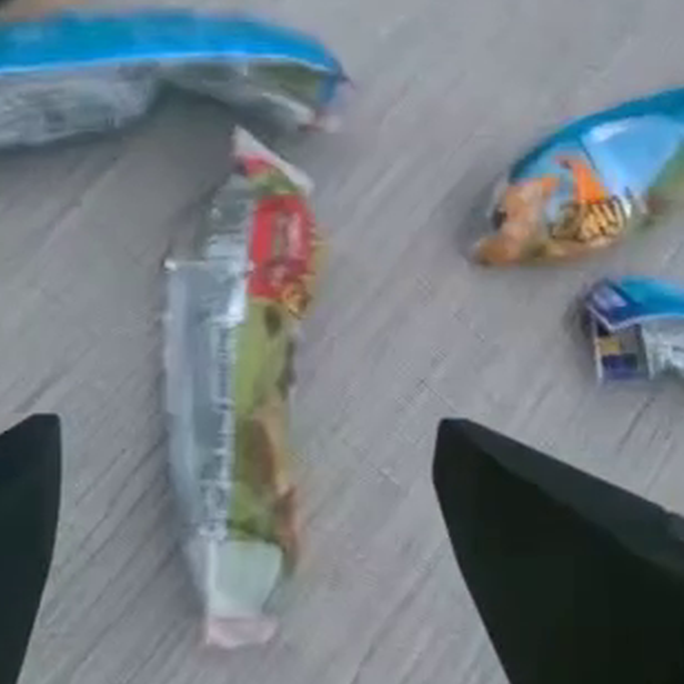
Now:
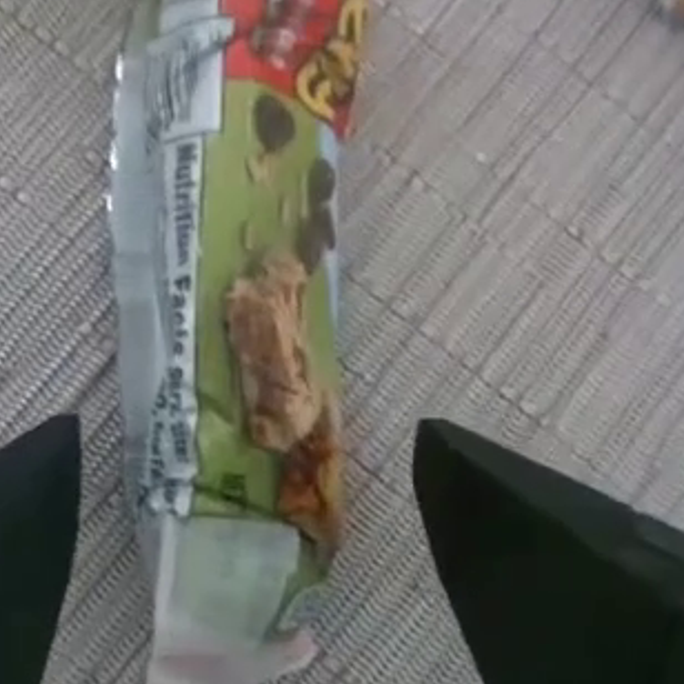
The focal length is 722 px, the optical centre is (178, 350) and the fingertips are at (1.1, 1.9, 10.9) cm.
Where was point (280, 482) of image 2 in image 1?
[273, 521]
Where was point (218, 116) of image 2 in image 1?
[244, 315]
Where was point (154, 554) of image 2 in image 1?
[202, 561]
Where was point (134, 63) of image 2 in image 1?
[182, 267]
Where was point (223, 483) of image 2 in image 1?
[243, 521]
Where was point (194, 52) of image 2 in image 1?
[229, 276]
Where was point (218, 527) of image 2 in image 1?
[240, 546]
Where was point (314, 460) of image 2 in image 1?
[289, 509]
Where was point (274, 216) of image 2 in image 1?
[272, 371]
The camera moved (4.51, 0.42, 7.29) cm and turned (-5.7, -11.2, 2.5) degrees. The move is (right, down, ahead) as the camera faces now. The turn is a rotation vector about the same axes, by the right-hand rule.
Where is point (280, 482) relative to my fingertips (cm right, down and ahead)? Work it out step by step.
Same point in image 1: (273, 521)
Lens distortion: small
Without the rotation = (273, 521) rotated by (5.7, 11.2, -2.5) degrees = (425, 445)
Disparity in x = 425 - 280 = 145 px
Pixels from centre = 425 - 178 = 247 px
Depth = (focal length × move right - pixels from centre × move ahead) / disparity = (722 × 4.51 - 247 × 7.29) / 145 = (3256.22 - 1800.63) / 145 = 1455.59 / 145 = 10.0 cm
Right of the camera = (x - centre x) × depth / focal length = (280 - 178) × 10.0 / 722 = 1.4 cm
Down from the camera = (y - centre y) × depth / focal length = (482 - 350) × 10.0 / 722 = 1.8 cm
Offset = (right, down, depth) - fingertips = (1.4, 1.8, 10.0) - (1.1, 1.9, 10.9) = (0.3, -0.1, -0.9) cm
Between the fingers? yes
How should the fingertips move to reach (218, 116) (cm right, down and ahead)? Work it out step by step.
Same point in image 1: (244, 315)
Lens distortion: small
Without the rotation = (244, 315) rotated by (5.7, 11.2, -2.5) degrees = (389, 233)
Disparity in x = 389 - 218 = 171 px
Pixels from centre = 389 - 178 = 211 px
Depth = (focal length × move right - pixels from centre × move ahead) / disparity = (722 × 4.51 - 211 × 7.29) / 171 = (3256.22 - 1538.19) / 171 = 1718.03 / 171 = 10.0 cm
Right of the camera = (x - centre x) × depth / focal length = (218 - 178) × 10.0 / 722 = 0.6 cm
Down from the camera = (y - centre y) × depth / focal length = (116 - 350) × 10.0 / 722 = -3.2 cm
Offset = (right, down, depth) - fingertips = (0.6, -3.2, 10.0) - (1.1, 1.9, 10.9) = (-0.5, -5.1, -0.9) cm
Between the fingers? no
